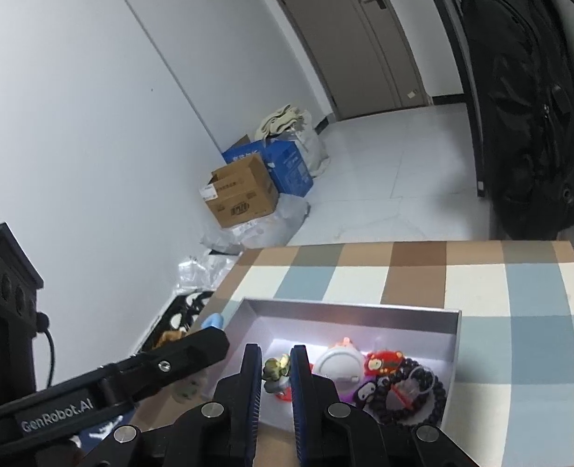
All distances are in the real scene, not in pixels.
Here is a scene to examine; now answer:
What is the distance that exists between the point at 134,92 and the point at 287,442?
1278 mm

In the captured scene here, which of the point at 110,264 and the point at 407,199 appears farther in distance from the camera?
the point at 407,199

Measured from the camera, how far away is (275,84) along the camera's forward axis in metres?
1.859

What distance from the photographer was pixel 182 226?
1171mm

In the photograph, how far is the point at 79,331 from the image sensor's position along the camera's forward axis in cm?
75.4

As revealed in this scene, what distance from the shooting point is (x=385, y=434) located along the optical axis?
0.205 feet

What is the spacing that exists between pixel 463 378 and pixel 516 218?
34.0 centimetres

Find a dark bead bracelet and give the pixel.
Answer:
[411, 396]

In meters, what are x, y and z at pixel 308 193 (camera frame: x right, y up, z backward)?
(0.112, 0.210, -1.498)

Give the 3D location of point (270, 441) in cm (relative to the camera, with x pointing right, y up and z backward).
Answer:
(-1.2, -16.2, -18.4)

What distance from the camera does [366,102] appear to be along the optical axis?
2245mm

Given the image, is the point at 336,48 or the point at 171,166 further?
the point at 336,48

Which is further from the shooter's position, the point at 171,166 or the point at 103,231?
the point at 171,166

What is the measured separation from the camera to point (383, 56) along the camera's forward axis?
1.904 metres

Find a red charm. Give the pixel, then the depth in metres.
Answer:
(381, 361), 0.178 metres

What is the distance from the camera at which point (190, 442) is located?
54 mm

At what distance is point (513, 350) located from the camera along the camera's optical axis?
0.514 feet

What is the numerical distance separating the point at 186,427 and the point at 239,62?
1.887 meters

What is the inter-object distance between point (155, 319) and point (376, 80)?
2.312m
